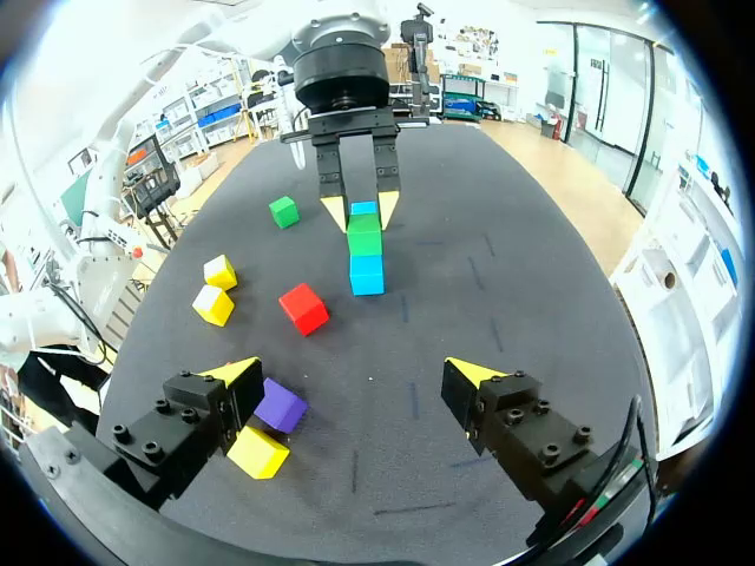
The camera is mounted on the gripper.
**Question:** If the gripper always grabs whichever remaining object is closest to the camera, would it grab the purple cube @ (281, 409) earlier than the end yellow cube @ (218, 270)?
**Answer:** Yes.

**Question:** If the purple cube @ (281, 409) and the end yellow cube @ (218, 270) swapped places, would the purple cube @ (281, 409) look bigger to the camera afterward?
**Answer:** No.

